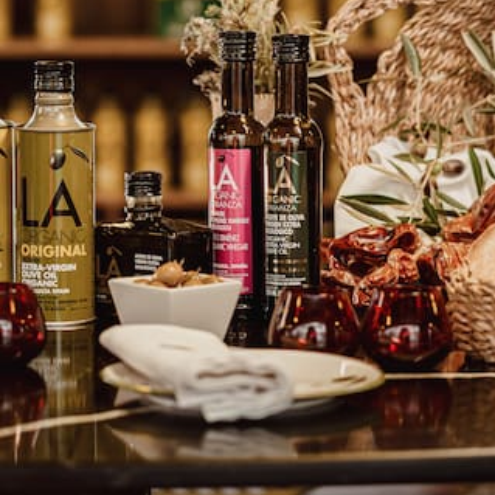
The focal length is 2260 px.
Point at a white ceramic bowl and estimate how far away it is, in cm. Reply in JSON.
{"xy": [176, 303], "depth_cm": 178.0}
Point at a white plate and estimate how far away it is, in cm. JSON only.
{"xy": [297, 366], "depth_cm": 168.7}
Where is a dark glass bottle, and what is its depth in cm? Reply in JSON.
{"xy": [239, 190], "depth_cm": 196.3}
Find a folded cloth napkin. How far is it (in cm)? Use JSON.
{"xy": [202, 371], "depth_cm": 159.4}
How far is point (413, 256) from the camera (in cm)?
194.6
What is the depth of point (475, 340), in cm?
181.9
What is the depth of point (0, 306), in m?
1.77
